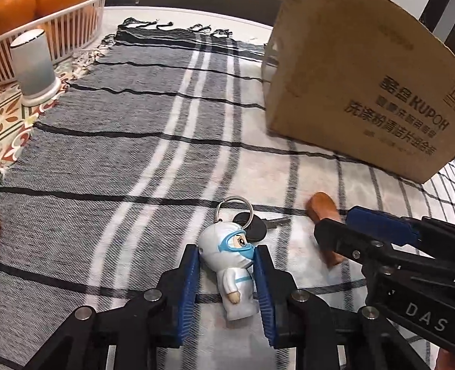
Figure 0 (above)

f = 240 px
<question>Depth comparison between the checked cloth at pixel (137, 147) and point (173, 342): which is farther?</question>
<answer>checked cloth at pixel (137, 147)</answer>
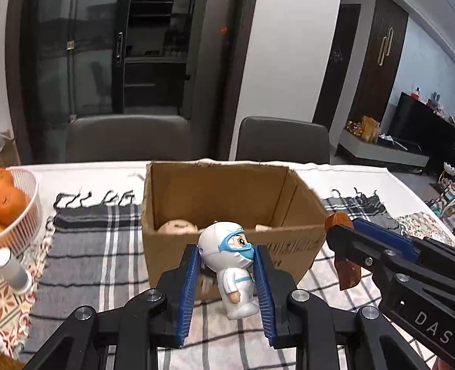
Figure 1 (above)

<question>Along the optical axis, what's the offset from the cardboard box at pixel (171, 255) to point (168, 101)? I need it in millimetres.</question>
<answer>2886</answer>
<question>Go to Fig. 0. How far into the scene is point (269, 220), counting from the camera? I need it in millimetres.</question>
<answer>153</answer>
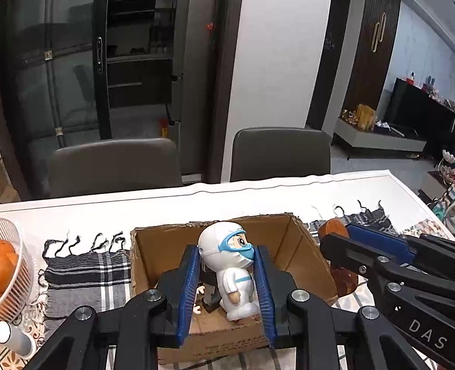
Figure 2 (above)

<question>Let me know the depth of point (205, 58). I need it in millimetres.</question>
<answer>1348</answer>
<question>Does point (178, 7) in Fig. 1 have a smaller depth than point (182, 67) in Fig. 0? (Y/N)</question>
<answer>N</answer>
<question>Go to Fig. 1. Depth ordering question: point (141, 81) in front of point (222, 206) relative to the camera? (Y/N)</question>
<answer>N</answer>
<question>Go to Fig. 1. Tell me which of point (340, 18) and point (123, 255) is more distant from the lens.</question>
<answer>point (340, 18)</answer>
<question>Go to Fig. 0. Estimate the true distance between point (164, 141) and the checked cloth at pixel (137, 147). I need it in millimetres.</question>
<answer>21</answer>
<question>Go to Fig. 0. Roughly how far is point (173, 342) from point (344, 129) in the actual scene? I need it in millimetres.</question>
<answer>196</answer>
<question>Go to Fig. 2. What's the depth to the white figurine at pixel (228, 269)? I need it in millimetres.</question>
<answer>105</answer>
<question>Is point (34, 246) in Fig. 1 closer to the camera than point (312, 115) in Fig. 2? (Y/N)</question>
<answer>Y</answer>
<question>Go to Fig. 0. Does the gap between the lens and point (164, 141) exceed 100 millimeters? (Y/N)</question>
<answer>Y</answer>
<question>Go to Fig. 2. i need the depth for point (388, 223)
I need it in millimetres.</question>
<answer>553</answer>
